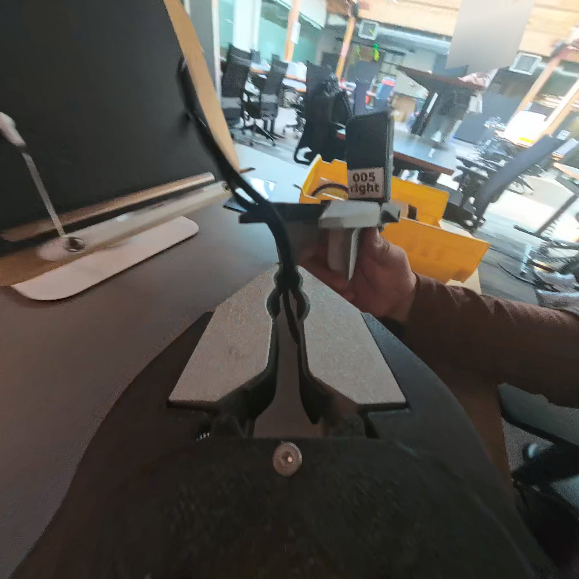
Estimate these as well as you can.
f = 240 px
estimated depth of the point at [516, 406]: 34.7 cm
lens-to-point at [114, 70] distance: 22.8 cm
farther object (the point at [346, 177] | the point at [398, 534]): The point at [346, 177]
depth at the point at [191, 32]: 30.4 cm
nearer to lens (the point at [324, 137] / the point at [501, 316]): The point at [501, 316]
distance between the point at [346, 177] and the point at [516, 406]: 48.2 cm
